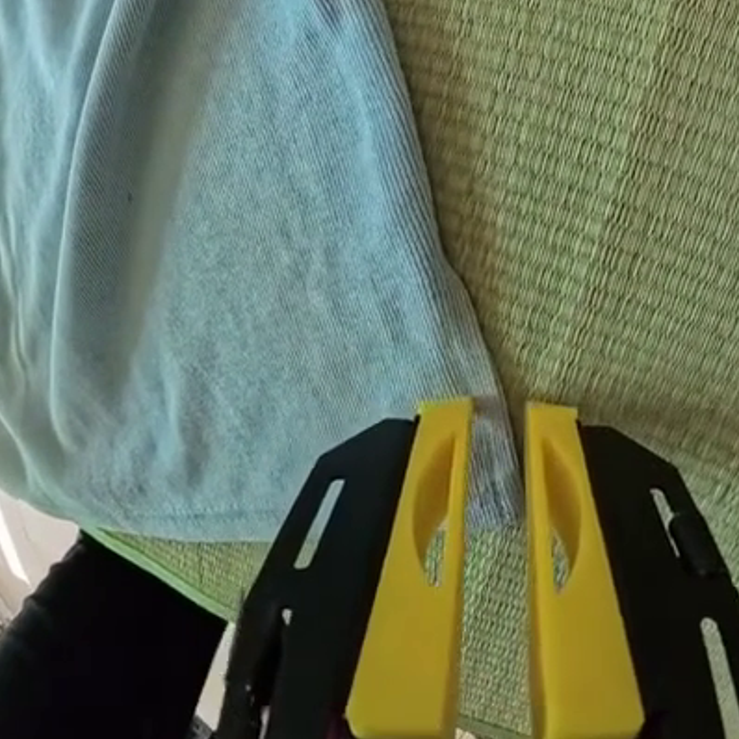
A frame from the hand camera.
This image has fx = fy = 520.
* **the point at (203, 119) observed depth:** 7.7 inches
* **the point at (663, 19) z distance from camera:** 4.6 inches
* **the point at (368, 275) distance to camera:** 7.1 inches
* **range to the point at (535, 270):** 6.3 inches
* **nearer item, the point at (582, 661) vs the point at (110, 394):** the point at (582, 661)
* **depth at the point at (385, 186):** 6.5 inches
* **distance from the point at (582, 661) to the point at (535, 270):** 5.0 inches
